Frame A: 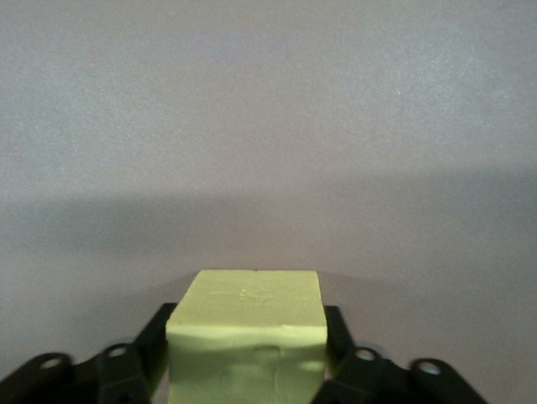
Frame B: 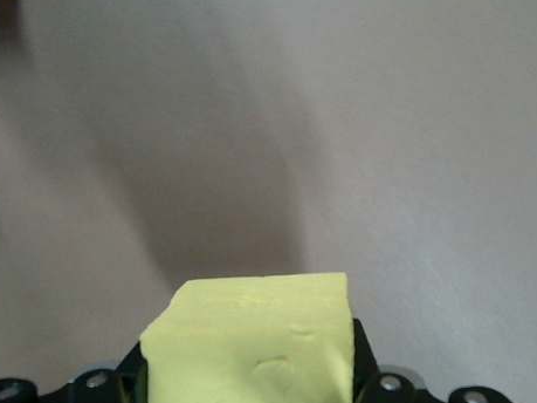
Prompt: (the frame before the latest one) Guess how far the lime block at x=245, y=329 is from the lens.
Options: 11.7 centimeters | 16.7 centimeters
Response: 11.7 centimeters

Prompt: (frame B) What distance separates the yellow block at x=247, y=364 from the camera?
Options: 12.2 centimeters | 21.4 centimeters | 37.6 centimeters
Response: 12.2 centimeters

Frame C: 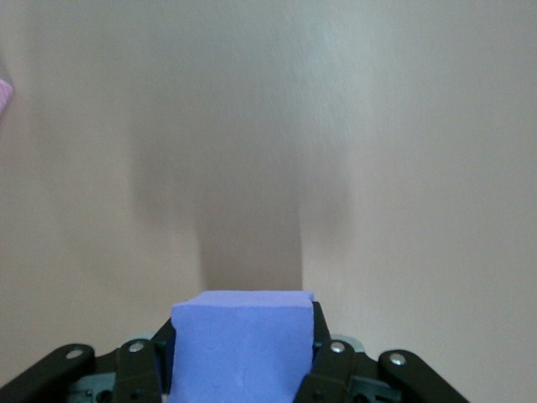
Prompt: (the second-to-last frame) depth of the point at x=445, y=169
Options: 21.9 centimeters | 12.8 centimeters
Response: 21.9 centimeters

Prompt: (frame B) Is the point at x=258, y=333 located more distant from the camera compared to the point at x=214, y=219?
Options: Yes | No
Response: No

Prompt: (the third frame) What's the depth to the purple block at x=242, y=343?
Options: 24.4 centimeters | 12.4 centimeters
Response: 12.4 centimeters

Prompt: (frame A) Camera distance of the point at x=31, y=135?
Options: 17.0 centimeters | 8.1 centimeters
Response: 17.0 centimeters

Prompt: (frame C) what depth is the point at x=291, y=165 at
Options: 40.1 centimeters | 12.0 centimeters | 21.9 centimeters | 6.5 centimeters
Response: 21.9 centimeters

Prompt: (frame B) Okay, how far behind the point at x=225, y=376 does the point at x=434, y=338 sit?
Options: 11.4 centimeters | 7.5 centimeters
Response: 11.4 centimeters

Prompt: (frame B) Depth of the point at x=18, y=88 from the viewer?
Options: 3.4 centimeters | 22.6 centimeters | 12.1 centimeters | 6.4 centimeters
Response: 22.6 centimeters

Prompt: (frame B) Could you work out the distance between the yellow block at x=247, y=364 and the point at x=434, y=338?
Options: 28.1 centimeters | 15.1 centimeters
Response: 15.1 centimeters

